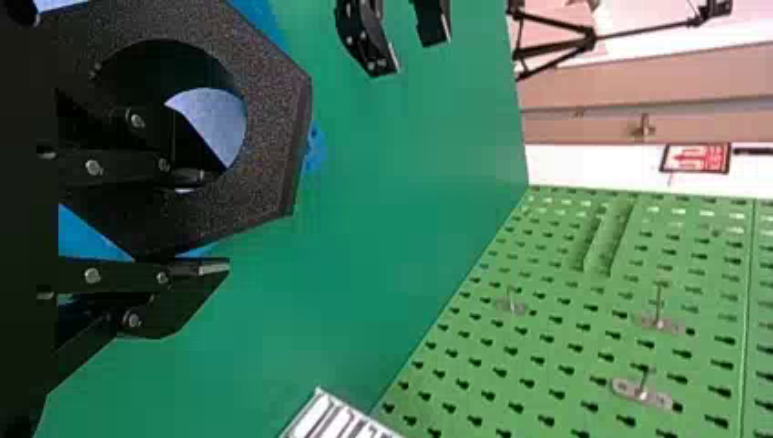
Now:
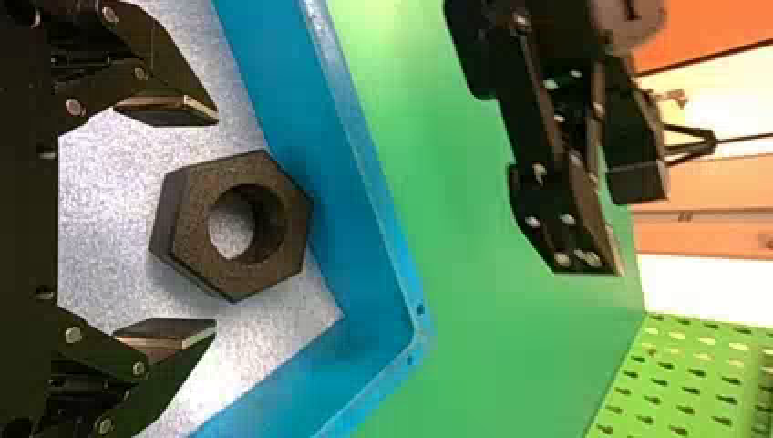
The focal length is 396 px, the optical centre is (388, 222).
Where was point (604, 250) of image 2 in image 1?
[387, 56]
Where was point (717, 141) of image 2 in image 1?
[596, 37]
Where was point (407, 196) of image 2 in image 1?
[312, 64]
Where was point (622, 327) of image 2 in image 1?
[505, 192]
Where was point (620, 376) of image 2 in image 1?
[501, 231]
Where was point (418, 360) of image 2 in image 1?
[316, 169]
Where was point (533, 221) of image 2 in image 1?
[349, 40]
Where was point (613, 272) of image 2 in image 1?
[398, 70]
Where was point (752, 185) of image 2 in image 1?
[633, 84]
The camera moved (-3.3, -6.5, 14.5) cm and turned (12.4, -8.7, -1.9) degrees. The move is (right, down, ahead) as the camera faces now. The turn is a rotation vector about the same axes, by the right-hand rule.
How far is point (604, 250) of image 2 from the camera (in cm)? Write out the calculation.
In image 1: (387, 56)
Lens distortion: small
Corrected for the turn = (387, 56) rotated by (-12.4, 8.7, 1.9) degrees = (450, 150)
Disparity in x = 450 - 604 = -154 px
Pixels from centre = 450 - 388 = 62 px
Depth = (focal length * move right - pixels from centre * move ahead) / disparity = (396 * (-3.3) - 62 * 14.5) / (-154) = (-1306.8 - 899) / (-154) = -2205.8 / (-154) = 14.3 cm
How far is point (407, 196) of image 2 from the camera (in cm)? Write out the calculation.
In image 1: (312, 64)
Lens distortion: small
Corrected for the turn = (312, 64) rotated by (-12.4, 8.7, 1.9) degrees = (379, 157)
Disparity in y = 157 - 196 = -39 px
Pixels from centre = 157 - 222 = -65 px
Depth = (focal length * move down - pixels from centre * move ahead) / disparity = (396 * (-6.5) - (-65) * 14.5) / (-39) = (-2574 - (-942.5)) / (-39) = -1631.5 / (-39) = 41.8 cm
